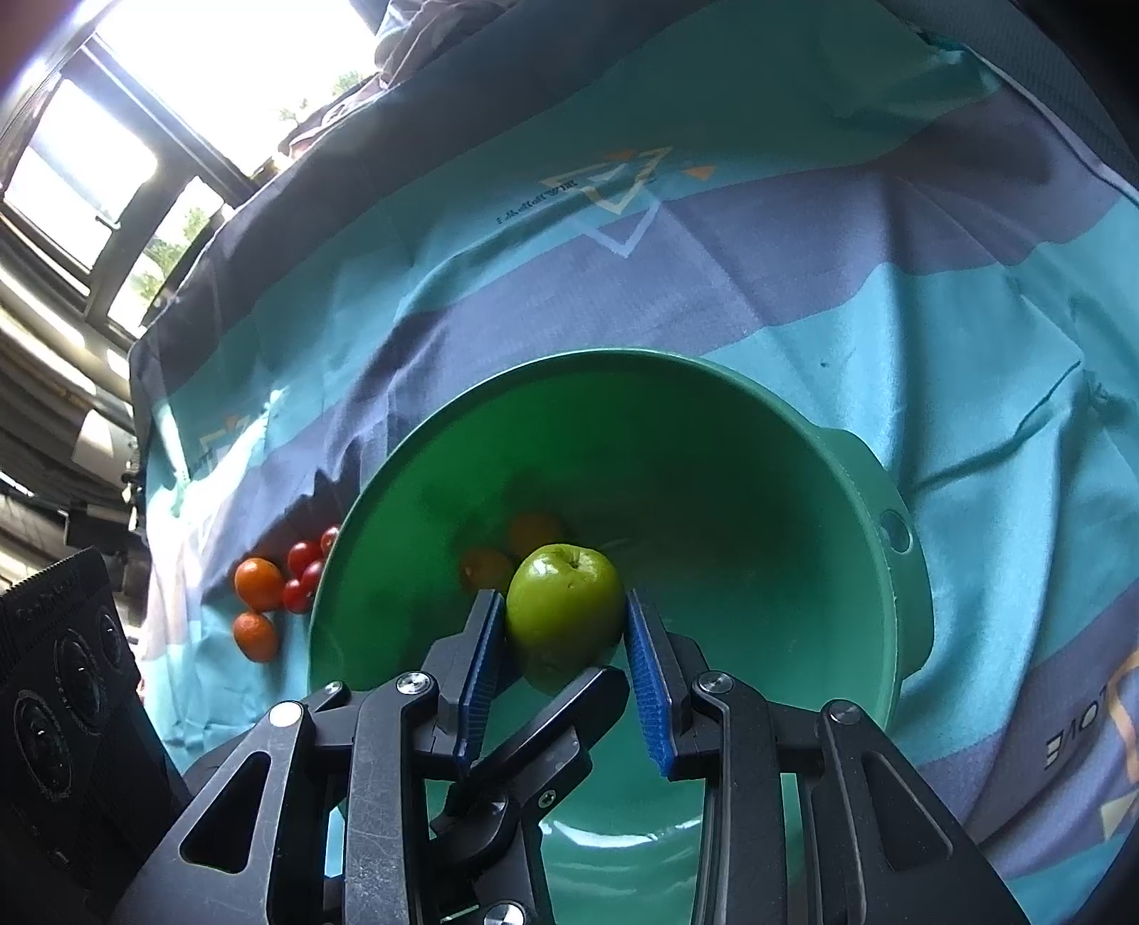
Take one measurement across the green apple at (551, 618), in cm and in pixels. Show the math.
Real span ≈ 3.2 cm
Opposite edges: (508, 635), (622, 591)
Span in pixels = sqrt((622 - 508)^2 + (635 - 591)^2) = 122 px
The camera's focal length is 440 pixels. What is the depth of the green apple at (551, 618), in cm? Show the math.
Distance = focal length * real span / span in pixels = 440 * 3.2 / 122 = 11.5 cm
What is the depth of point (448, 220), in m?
0.402
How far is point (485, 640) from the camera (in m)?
0.095
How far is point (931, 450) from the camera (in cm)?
15.2
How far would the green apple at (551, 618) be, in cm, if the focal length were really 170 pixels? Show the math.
Distance = focal length * real span / span in pixels = 170 * 3.2 / 122 = 4.5 cm
